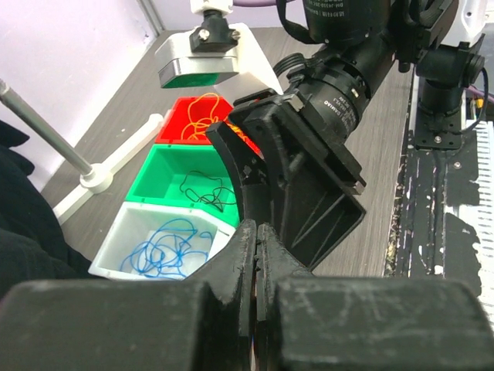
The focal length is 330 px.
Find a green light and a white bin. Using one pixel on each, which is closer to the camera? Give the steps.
Green light: pixel (195, 80), depth ≈ 21.0 cm
White bin: pixel (140, 218), depth ≈ 54.0 cm
Comparison: 21.0 < 54.0
Closer to the camera: green light
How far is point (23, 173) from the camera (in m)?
0.568
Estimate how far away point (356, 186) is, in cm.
22.3
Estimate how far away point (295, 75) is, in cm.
24.1
